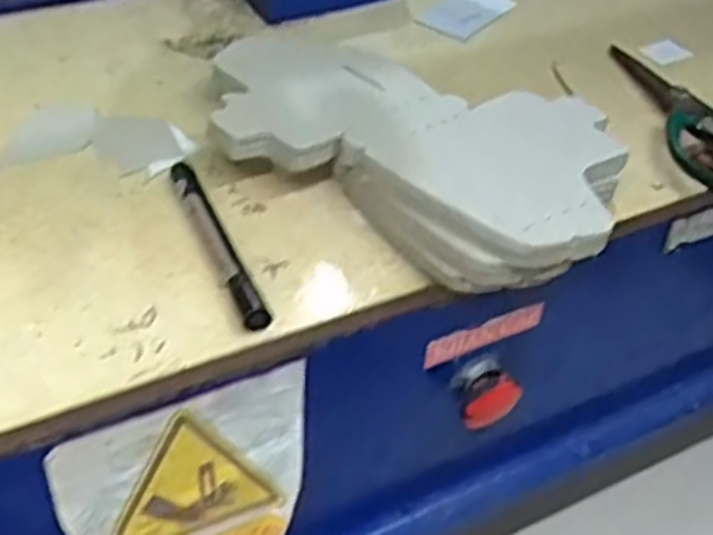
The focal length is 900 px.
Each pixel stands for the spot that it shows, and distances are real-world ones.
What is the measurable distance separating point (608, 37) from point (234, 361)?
439 millimetres

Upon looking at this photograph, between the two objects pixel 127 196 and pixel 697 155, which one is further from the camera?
pixel 697 155

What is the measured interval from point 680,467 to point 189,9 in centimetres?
56.8

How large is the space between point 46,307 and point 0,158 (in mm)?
142

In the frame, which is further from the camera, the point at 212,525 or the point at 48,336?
the point at 212,525

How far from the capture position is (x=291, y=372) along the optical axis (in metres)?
0.44

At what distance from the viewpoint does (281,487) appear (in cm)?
50.1

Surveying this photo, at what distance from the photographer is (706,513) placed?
76.8 centimetres

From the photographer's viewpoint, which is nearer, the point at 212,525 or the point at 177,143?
the point at 212,525

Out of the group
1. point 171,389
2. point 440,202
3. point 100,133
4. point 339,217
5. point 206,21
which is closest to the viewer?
point 171,389

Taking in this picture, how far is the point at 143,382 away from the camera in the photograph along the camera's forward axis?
1.401 ft

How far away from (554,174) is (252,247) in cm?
17.3

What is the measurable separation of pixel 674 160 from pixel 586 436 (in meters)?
0.21

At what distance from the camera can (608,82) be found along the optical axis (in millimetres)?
682

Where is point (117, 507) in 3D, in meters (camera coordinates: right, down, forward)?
(-0.118, 0.119, 0.448)

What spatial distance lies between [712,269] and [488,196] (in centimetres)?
22.0

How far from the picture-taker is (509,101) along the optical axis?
1.856ft

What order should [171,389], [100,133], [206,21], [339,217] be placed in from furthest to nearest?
[206,21] > [100,133] > [339,217] > [171,389]

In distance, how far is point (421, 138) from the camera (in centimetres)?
51.9

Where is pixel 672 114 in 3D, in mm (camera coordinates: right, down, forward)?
(214, -103, 608)

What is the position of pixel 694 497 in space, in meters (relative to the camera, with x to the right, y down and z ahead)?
(0.290, 0.197, 0.769)

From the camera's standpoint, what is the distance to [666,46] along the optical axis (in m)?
0.70

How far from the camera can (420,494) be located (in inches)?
23.20
